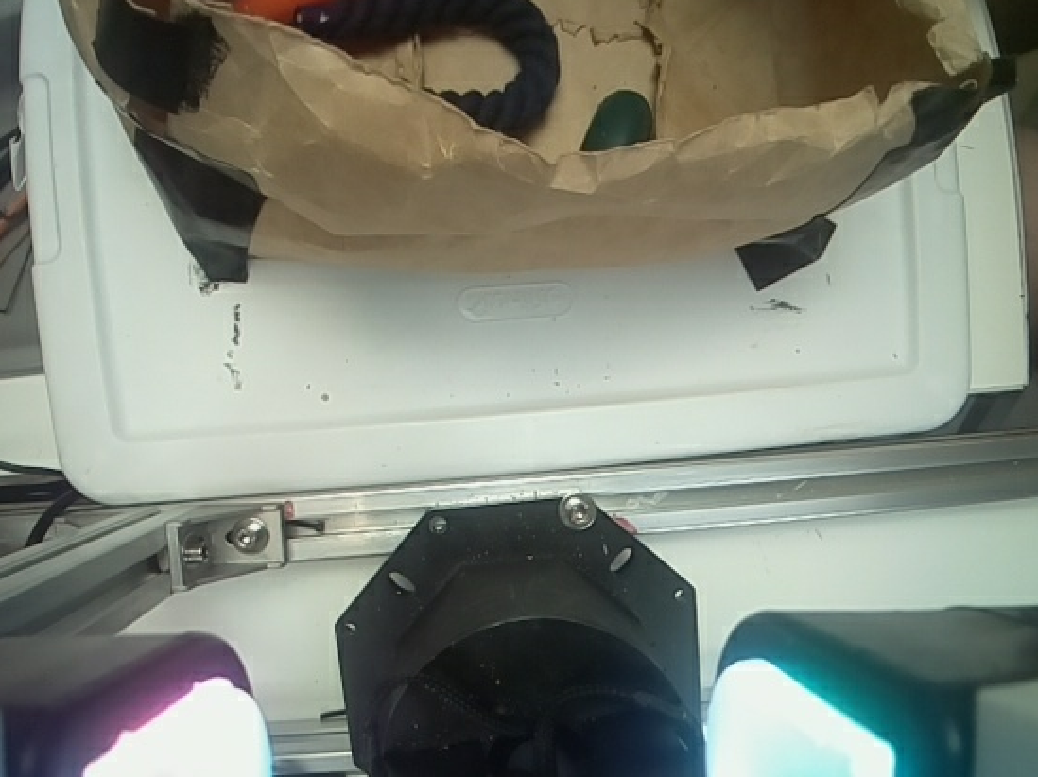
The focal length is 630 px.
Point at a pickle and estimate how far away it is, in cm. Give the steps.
Pixel: (617, 121)
Edges: (589, 125), (652, 110)
Size in the image = √((652 - 589)² + (125 - 110)²) = 65 px
True size ≈ 3.0 cm
Depth = focal length · true size / size in the image = 630 · 3.0 / 65 = 29.1 cm
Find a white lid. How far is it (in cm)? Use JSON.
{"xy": [515, 367], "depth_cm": 29.2}
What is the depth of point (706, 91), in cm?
27.4
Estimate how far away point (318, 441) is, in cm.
29.1
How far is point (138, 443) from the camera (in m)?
0.290
